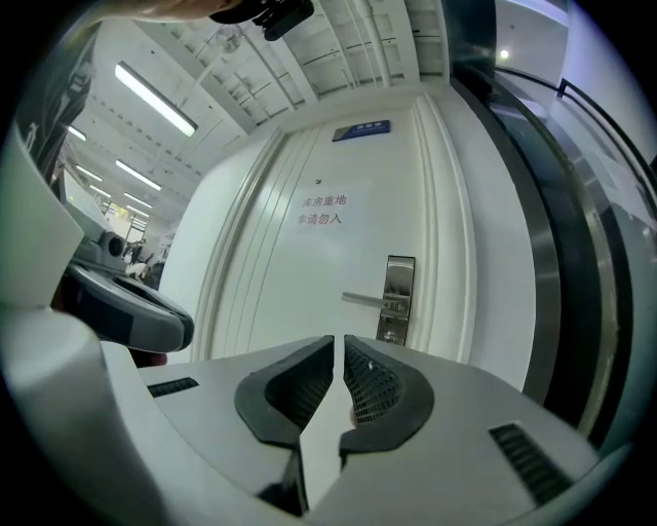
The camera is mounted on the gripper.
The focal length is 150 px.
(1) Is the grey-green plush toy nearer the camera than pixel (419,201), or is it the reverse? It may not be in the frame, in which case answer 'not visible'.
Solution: not visible
